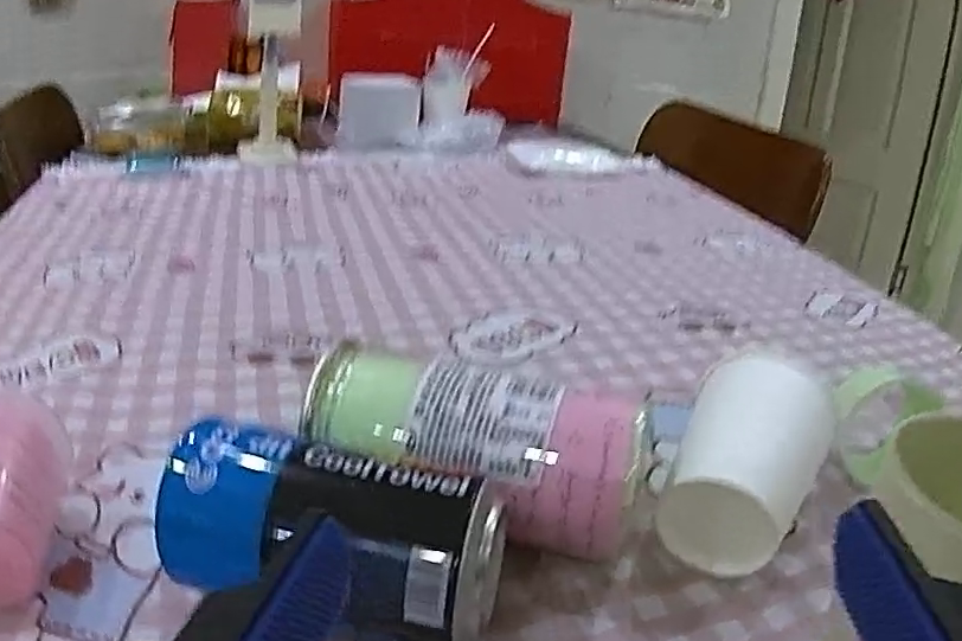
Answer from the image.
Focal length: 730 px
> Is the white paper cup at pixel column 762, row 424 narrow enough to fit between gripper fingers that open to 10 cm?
Yes.
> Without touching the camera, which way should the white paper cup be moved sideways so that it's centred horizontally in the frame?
Left.
